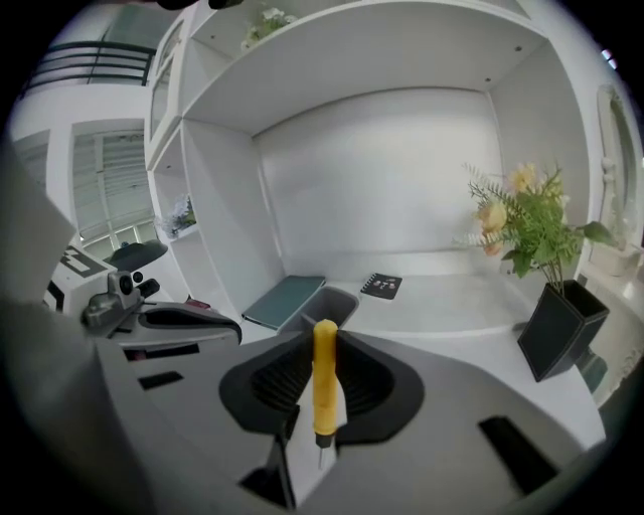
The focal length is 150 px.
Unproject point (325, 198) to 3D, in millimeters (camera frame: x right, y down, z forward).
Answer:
(0, -167, 414)

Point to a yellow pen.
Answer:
[324,387]

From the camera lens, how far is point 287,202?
457 mm

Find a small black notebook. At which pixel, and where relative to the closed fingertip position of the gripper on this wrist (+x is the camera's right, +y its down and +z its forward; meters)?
(381, 287), offset (0.144, 0.019, 0.247)

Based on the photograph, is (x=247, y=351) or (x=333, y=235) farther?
(x=333, y=235)

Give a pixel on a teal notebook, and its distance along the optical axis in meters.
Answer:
[284, 301], 0.389 meters

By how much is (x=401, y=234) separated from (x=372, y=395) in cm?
39.3

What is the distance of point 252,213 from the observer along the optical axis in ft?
1.33

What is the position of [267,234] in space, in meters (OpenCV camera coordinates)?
(-0.185, -0.072, 0.463)

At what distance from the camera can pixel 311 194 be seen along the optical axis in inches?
16.64

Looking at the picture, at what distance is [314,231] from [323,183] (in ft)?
0.48

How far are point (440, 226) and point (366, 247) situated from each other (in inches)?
8.18

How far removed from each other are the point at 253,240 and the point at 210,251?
13.2 cm

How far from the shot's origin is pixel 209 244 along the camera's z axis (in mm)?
289

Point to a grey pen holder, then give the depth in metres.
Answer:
(327,305), 0.284 metres

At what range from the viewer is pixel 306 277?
1.644 ft

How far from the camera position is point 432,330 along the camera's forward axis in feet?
0.72

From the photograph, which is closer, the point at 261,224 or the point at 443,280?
the point at 443,280

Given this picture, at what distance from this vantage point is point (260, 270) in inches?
16.95

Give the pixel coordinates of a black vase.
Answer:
(558, 313)

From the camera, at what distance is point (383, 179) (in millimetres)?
346

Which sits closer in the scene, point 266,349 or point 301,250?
point 266,349
